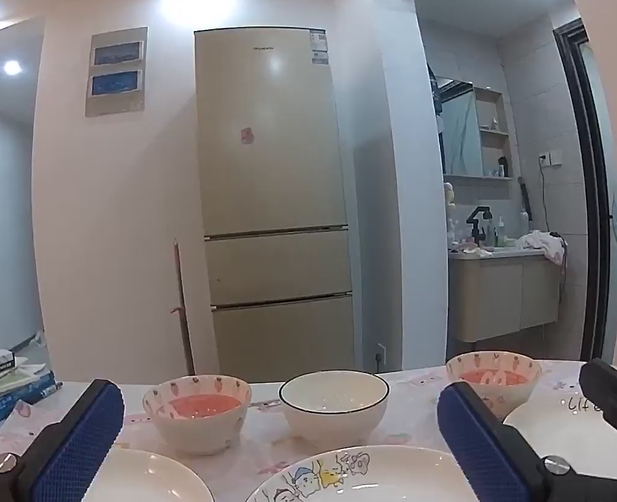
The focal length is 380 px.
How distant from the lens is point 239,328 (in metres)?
1.271

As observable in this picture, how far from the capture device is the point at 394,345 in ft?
5.276

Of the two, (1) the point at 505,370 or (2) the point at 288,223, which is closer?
(1) the point at 505,370

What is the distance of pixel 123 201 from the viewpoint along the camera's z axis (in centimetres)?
161.0

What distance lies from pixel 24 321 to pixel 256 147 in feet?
10.401

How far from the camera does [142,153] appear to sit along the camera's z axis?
163.0cm

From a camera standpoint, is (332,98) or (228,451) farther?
(332,98)

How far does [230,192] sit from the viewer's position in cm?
126.4

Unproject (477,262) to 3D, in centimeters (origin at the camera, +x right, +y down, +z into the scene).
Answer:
(76.3, 4.4, 157.1)

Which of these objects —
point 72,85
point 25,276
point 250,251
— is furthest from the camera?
point 25,276

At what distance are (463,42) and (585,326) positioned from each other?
1930 mm

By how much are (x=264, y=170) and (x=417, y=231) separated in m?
0.679

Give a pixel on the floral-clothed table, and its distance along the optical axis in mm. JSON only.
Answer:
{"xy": [255, 429], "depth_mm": 401}

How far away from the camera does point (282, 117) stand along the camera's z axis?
1301mm

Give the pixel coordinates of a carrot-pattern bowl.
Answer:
[198,413]

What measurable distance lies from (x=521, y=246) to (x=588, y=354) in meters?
0.787

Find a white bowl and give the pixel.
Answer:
(334,407)

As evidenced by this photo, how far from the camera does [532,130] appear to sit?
6.649 ft

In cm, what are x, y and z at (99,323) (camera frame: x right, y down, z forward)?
(-100.4, 33.9, 158.2)

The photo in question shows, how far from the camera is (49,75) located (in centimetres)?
147.8
